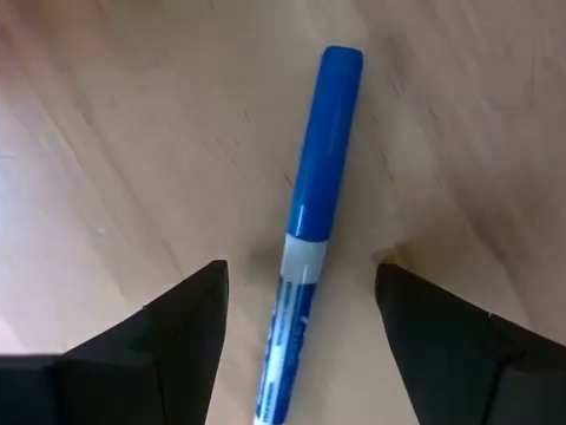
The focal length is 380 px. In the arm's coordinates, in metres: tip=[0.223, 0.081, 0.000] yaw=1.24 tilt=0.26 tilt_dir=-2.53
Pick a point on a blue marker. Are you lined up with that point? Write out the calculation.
Blue marker: pixel (313, 213)
Going straight down, the gripper lands at: (313, 283)
Offset right in the picture: about 0.001 m
Offset up in the picture: about 0.022 m
Picture right, in the arm's axes = (cos(yaw), sin(yaw)) = (cos(1.24), sin(1.24)) = (0.325, 0.946)
Picture up, in the arm's axes = (-sin(yaw), cos(yaw)) = (-0.946, 0.325)
Move = offset right * picture right + offset up * picture up = 0.001 * (0.325, 0.946) + 0.022 * (-0.946, 0.325) = (-0.020, 0.008) m
Goal = tip + move = (0.223, 0.081) + (-0.020, 0.008) = (0.203, 0.089) m
Distance to move = sqrt((-0.020)^2 + 0.008^2) = 0.022 m
Lined up (within 0.02 m)? 0.022 >= 0.02, so no
